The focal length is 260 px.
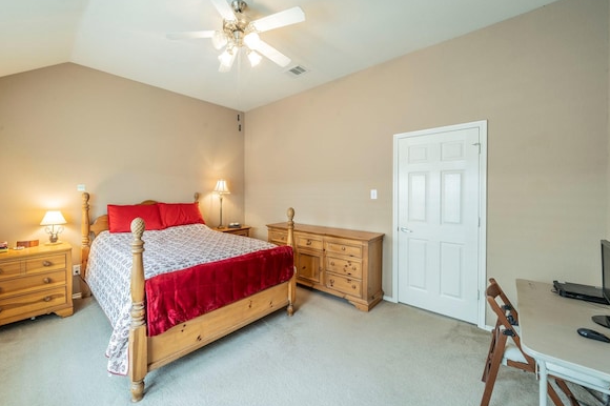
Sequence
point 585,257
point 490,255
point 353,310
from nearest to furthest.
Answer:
1. point 585,257
2. point 490,255
3. point 353,310

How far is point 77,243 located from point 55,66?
7.12ft

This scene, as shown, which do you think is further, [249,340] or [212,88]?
[212,88]

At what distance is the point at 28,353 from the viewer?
7.05ft

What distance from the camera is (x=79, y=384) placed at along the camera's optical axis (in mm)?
1841

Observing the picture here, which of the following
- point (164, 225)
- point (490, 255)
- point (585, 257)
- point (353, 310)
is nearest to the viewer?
point (585, 257)

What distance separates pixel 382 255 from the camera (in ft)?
10.8

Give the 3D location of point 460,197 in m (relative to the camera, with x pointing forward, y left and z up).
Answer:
(2.69, -1.60, 0.07)

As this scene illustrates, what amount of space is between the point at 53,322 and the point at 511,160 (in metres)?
4.83

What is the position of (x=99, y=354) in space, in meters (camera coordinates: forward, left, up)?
(2.17, 1.73, -1.27)

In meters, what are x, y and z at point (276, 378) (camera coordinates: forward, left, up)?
(1.93, 0.22, -1.29)

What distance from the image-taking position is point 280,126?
4.36m

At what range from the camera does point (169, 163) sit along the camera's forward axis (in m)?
4.02

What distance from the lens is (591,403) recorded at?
1.72 metres

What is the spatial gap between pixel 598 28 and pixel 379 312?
3.14 meters

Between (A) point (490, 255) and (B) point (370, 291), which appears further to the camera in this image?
(B) point (370, 291)

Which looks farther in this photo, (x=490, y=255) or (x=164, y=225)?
(x=164, y=225)

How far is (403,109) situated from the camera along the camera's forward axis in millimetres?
3032

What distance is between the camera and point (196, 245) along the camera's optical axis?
2823mm

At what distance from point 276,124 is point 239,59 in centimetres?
150

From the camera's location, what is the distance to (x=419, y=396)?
1.79 m

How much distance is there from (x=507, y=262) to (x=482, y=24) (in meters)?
2.27

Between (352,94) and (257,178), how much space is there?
2311mm
